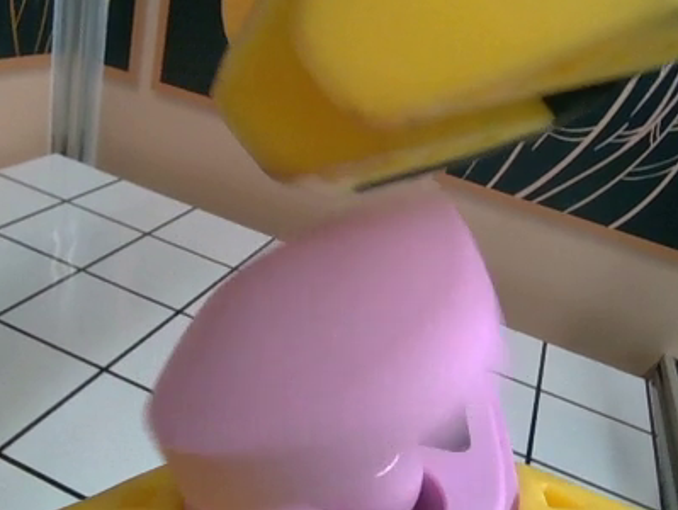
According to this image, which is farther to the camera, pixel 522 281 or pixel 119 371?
pixel 522 281

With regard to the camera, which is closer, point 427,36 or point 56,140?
point 427,36

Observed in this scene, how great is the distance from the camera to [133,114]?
2.661 feet

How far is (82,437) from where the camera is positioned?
0.413 meters

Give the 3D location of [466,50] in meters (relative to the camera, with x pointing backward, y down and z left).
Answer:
(-0.067, -0.020, -0.013)

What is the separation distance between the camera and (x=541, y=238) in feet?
2.314

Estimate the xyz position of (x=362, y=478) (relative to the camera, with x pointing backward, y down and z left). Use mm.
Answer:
(-66, 22, -2)

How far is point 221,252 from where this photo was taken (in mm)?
676

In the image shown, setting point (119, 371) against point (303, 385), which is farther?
point (119, 371)

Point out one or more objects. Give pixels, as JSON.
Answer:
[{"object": "lid", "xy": [328, 340]}]

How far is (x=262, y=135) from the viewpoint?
0.284ft

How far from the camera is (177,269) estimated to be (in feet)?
2.048

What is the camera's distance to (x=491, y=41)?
0.067m

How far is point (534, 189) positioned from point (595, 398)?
219 mm

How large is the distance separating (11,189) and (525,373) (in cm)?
54.2

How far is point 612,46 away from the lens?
0.233 feet

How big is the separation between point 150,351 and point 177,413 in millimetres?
460

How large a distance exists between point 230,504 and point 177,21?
76.5 centimetres
